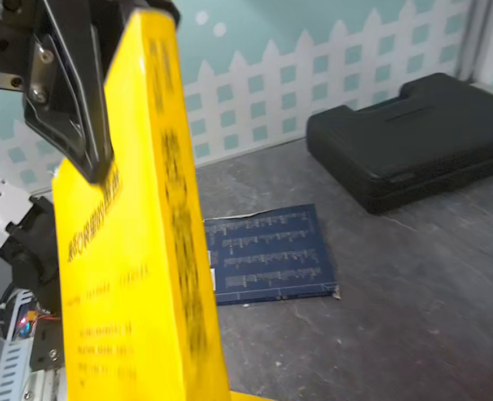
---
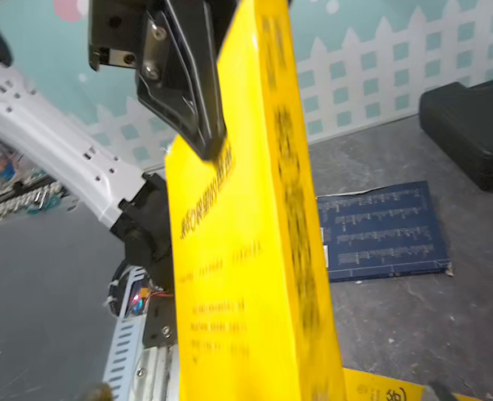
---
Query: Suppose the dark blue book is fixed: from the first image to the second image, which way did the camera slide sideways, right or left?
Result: Left.
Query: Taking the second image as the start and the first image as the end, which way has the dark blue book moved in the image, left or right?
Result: Left.
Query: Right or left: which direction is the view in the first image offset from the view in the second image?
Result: Right.
